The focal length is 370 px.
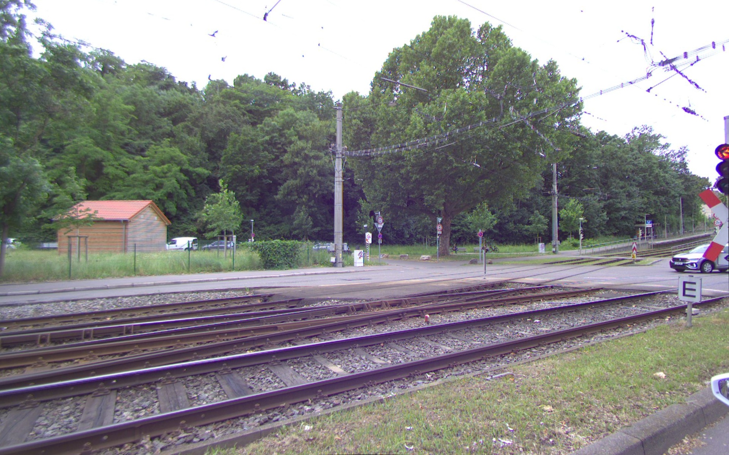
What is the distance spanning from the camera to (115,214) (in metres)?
30.2

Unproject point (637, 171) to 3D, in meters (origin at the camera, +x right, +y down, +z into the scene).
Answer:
(48.74, -10.10, 67.39)

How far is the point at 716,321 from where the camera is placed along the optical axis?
623 centimetres

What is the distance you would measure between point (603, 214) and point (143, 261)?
236ft

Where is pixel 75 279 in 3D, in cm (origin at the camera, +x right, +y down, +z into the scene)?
(-1257, 205, 1611)

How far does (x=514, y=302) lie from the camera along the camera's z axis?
10.2 metres

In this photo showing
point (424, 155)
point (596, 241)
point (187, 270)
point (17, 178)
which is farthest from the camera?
point (596, 241)

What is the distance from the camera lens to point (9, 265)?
53.7 feet

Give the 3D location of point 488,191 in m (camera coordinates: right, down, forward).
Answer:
(11.89, -3.69, 36.75)

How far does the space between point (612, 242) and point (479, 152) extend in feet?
127

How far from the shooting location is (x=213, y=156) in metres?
58.8

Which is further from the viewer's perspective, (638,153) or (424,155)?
(638,153)

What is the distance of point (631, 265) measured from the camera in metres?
22.5

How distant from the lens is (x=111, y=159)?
1941 inches

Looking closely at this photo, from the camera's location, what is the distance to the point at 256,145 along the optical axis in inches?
2020

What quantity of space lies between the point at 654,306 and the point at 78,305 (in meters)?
13.6

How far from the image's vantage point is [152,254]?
72.2 ft

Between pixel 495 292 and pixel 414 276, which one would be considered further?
pixel 414 276

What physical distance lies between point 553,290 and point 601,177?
61.8 meters

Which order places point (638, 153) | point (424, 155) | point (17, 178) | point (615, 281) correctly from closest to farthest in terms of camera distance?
1. point (615, 281)
2. point (17, 178)
3. point (424, 155)
4. point (638, 153)

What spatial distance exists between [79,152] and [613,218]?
78020 mm

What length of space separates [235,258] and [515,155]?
75.1ft

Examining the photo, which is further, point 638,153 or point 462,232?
point 638,153
